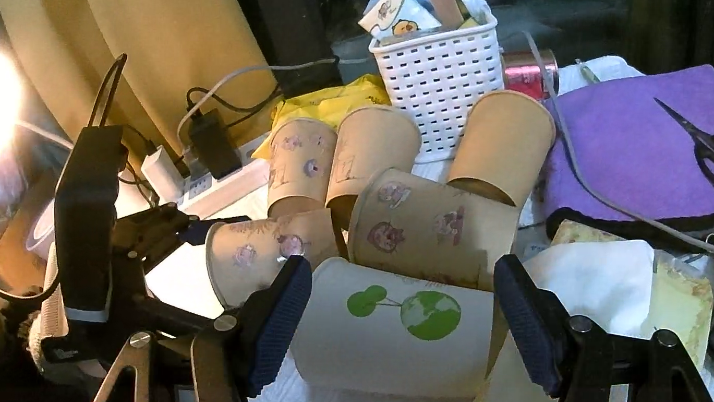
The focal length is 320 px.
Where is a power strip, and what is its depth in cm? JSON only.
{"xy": [208, 196], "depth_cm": 30.8}
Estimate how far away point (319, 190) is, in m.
0.237
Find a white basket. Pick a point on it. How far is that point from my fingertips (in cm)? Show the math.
Where the fingertips would meet: at (405, 262), depth ≈ 12.9 cm
White basket: at (437, 75), depth ≈ 24.0 cm
Forward = object depth − fingertip depth = 24.0 − 12.9 = 11.1 cm
Right of the fingertips ≈ 2.6 cm
Down from the fingertips ≈ -11.2 cm
Distance = √(forward² + right² + down²) = √(11.1² + 2.6² + (-11.2)²) = 16.0 cm
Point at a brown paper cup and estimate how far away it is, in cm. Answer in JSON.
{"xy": [506, 141], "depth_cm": 19.5}
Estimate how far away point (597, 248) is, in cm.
12.3
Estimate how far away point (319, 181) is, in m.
0.241
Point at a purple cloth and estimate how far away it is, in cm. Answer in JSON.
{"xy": [634, 153], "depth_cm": 18.7}
